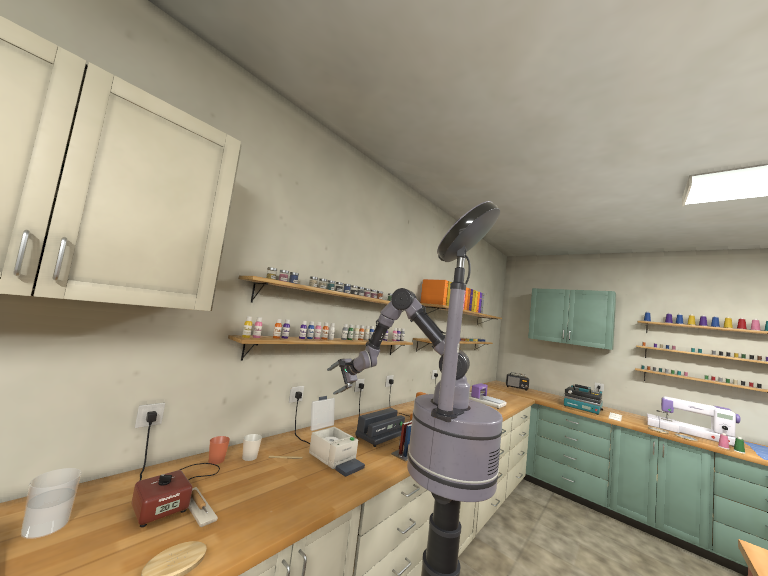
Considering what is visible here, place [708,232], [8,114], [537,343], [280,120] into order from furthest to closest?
1. [537,343]
2. [708,232]
3. [280,120]
4. [8,114]

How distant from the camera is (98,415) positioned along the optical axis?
1.034 m

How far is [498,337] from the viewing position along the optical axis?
407.5cm

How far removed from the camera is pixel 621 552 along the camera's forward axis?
88.87 inches

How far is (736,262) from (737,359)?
93.0 cm

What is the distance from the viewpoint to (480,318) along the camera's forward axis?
3572 mm

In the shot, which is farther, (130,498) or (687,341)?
(687,341)

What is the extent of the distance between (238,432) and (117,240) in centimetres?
101.7

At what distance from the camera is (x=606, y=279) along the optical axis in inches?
134.94

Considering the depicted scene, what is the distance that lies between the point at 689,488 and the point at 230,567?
3.415m

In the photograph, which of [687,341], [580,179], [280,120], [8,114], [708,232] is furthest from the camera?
[687,341]

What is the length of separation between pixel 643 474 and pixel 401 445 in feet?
8.375

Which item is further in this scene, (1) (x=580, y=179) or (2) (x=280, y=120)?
(1) (x=580, y=179)

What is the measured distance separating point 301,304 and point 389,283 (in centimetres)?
78.1

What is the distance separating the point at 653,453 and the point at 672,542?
0.712 metres

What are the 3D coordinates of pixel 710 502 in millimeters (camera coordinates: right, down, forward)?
(2567, 1686, 2297)

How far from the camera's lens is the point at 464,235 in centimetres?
100.5

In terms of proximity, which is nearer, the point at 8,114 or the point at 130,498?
the point at 8,114

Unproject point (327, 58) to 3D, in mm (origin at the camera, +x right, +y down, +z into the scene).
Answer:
(-242, -981, 1249)

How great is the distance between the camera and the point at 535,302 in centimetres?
358.8

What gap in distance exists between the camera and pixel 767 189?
1.667 m

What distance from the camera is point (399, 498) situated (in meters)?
1.363

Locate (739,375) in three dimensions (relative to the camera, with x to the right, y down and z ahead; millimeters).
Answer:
(3268, 804, 2686)
